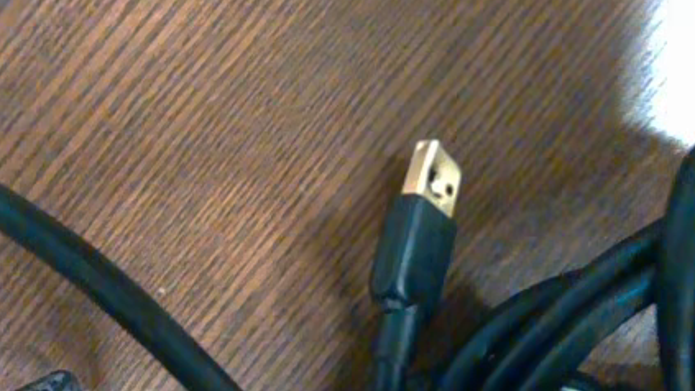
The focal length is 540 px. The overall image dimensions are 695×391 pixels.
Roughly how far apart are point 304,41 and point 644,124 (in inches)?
2.99

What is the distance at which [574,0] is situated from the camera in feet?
0.372

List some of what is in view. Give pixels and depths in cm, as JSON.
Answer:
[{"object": "gold-tipped plug", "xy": [431, 183], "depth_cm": 10.2}]

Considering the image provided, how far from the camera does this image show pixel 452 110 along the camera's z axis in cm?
11.1

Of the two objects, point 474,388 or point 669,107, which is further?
point 669,107

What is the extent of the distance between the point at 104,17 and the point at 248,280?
0.188ft

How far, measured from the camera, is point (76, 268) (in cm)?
9.5

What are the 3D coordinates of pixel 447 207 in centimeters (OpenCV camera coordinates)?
(2.0, 0.2, 10.4)

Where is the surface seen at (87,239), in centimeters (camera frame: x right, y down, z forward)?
(-5.0, 0.8, 10.3)

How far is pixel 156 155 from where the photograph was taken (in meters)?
0.104

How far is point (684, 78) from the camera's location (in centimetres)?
11.7

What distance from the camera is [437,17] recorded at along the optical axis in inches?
4.33

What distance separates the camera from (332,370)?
0.111m

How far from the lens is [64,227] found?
0.098 metres

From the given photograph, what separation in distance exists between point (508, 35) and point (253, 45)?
0.052 meters

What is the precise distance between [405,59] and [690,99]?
65mm
